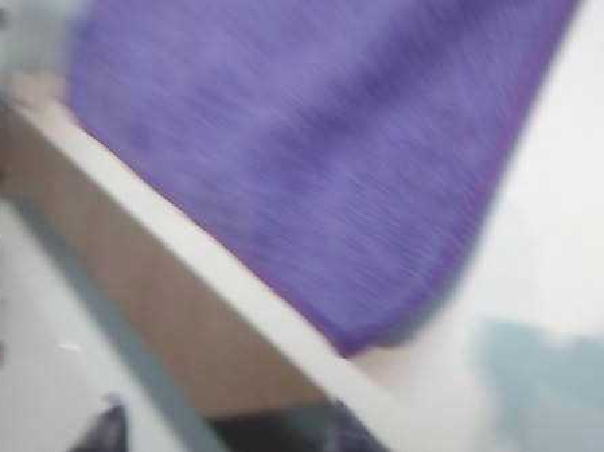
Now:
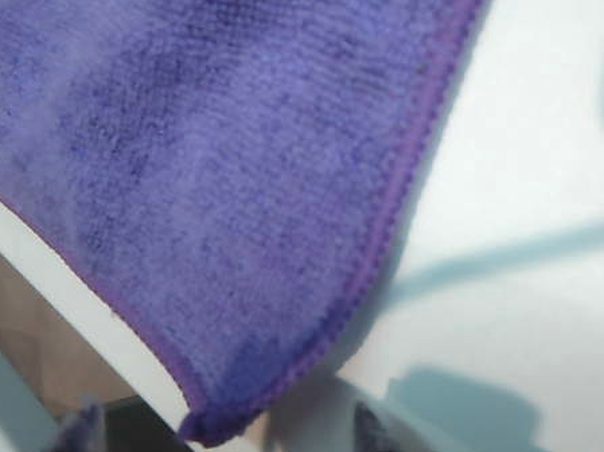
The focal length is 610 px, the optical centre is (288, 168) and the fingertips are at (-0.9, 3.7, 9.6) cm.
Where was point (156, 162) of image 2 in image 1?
[313, 183]
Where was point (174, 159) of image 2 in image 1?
[326, 181]
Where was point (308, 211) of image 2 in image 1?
[418, 212]
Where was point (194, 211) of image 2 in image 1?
[337, 215]
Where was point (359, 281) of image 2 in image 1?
[452, 254]
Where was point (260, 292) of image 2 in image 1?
[380, 267]
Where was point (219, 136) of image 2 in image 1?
[359, 165]
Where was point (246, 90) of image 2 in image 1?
[382, 136]
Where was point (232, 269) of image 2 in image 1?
[361, 254]
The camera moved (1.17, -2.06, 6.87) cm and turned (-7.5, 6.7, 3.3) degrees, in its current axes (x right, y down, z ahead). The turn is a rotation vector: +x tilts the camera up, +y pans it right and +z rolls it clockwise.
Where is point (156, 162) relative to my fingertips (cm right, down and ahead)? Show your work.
Same point in image 1: (313, 183)
Lens distortion: small
Corrected for the turn = (313, 183) rotated by (7.5, -6.7, -3.3) degrees = (240, 103)
Shift in x = 240 − 156 = 84 px
Pixels from centre = 240 − 288 = -48 px
Depth = (focal length × move right − pixels from centre × move ahead) / shift = (610 × 1.17 − (-48) × 6.87) / 84 = (713.7 − (-329.76)) / 84 = 1043.46 / 84 = 12.4 cm
Right of the camera = (x − centre x) × depth / focal length = (156 − 288) × 12.4 / 610 = -2.7 cm
Down from the camera = (y − centre y) × depth / focal length = (162 − 168) × 12.4 / 610 = -0.1 cm
Offset = (right, down, depth) − fingertips = (-2.7, -0.1, 12.4) − (-0.9, 3.7, 9.6) = (-1.8, -3.8, 2.8) cm
Would the fingertips close on that exact spot? no
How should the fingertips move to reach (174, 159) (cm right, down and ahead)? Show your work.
Same point in image 1: (326, 181)
Lens distortion: small
Corrected for the turn = (326, 181) rotated by (7.5, -6.7, -3.3) degrees = (253, 101)
Shift in x = 253 − 174 = 79 px
Pixels from centre = 253 − 288 = -35 px
Depth = (focal length × move right − pixels from centre × move ahead) / shift = (610 × 1.17 − (-35) × 6.87) / 79 = (713.7 − (-240.45)) / 79 = 954.15 / 79 = 12.1 cm
Right of the camera = (x − centre x) × depth / focal length = (174 − 288) × 12.1 / 610 = -2.3 cm
Down from the camera = (y − centre y) × depth / focal length = (159 − 168) × 12.1 / 610 = -0.2 cm
Offset = (right, down, depth) − fingertips = (-2.3, -0.2, 12.1) − (-0.9, 3.7, 9.6) = (-1.4, -3.9, 2.5) cm
Would the fingertips close on that exact spot? no
